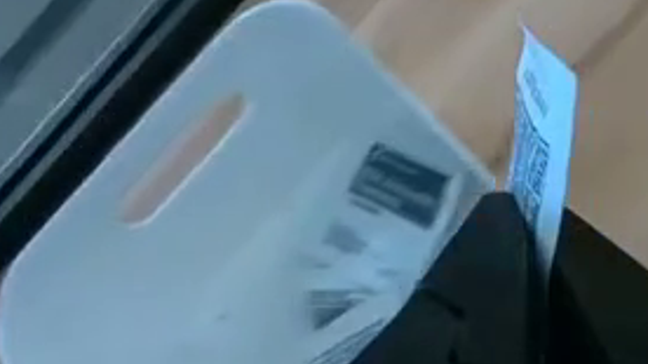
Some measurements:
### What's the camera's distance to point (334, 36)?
0.223 m

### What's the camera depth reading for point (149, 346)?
0.287 m

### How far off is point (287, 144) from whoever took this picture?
0.271 m

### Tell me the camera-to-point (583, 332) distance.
0.074 m

